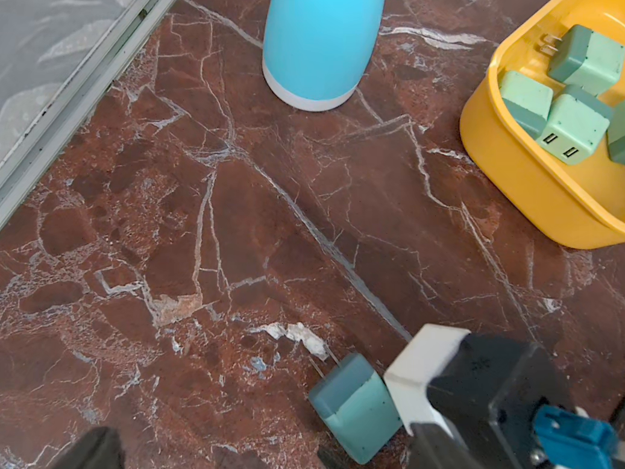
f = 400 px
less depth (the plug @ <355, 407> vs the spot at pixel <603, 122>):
The plug @ <355, 407>
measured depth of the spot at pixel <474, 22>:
38.9 cm
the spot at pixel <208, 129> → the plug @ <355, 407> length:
21.1 cm
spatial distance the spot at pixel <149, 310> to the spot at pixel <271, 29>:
20.3 cm
